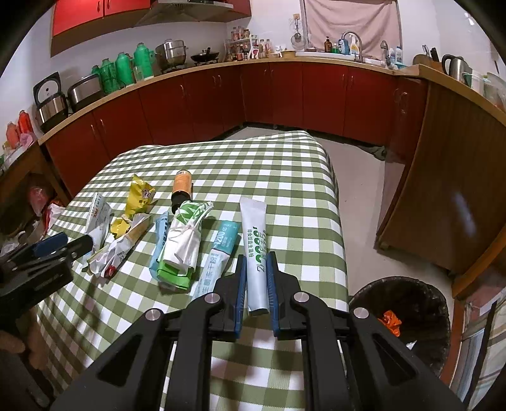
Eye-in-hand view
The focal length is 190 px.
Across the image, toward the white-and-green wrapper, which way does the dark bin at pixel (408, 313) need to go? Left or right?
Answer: left
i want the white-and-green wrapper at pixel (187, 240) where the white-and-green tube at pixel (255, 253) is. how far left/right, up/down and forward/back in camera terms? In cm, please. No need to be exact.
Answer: right 6, then down 0, then back 3
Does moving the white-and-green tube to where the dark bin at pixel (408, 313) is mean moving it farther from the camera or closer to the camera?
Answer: farther
